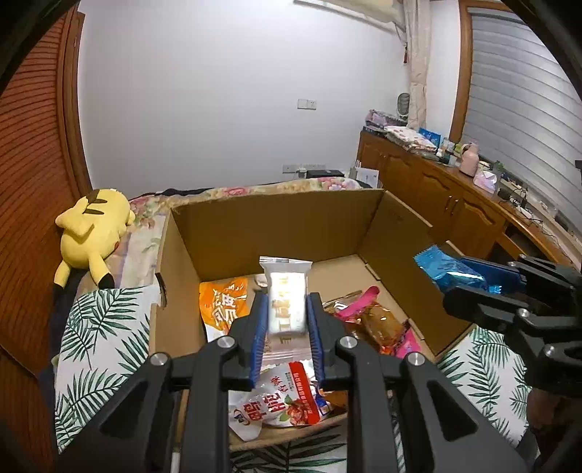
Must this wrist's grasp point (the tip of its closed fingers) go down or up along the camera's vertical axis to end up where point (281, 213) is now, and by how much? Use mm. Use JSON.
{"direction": "up", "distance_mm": 71}

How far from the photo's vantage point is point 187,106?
1348mm

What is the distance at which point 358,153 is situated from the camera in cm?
206.4

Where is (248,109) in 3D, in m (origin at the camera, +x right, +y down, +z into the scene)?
(-0.323, -1.049, 1.537)

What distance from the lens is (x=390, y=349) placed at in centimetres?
19.5

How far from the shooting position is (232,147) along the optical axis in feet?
5.551

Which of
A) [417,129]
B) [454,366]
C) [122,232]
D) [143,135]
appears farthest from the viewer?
[417,129]

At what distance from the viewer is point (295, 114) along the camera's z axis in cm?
168.2

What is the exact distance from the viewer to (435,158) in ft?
4.363

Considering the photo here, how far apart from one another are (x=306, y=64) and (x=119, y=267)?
1.888m

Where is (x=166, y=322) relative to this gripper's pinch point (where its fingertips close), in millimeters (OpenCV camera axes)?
(-89, 24, 6)

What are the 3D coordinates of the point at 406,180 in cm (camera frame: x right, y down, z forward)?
(91.2, -48.0, 153.5)

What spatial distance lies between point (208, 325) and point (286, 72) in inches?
73.93

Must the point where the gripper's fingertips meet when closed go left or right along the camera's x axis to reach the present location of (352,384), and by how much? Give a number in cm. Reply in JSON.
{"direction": "right", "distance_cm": 2.1}

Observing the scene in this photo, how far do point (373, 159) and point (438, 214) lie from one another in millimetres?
858

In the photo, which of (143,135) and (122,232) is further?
(143,135)

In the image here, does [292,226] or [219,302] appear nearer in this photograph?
[219,302]

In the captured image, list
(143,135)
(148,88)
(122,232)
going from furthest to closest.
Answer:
(143,135)
(148,88)
(122,232)

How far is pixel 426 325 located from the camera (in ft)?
0.813

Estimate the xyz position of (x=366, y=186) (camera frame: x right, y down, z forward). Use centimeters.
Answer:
(48.2, -34.4, 131.7)

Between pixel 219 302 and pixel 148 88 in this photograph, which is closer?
pixel 219 302

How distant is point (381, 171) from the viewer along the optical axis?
71.23 inches

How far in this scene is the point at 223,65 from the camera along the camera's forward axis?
1238mm

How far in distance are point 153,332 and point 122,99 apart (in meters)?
1.916

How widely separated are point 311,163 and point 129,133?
1.663 metres

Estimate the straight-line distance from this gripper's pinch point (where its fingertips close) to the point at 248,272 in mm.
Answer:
199

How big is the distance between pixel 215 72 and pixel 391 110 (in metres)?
1.737
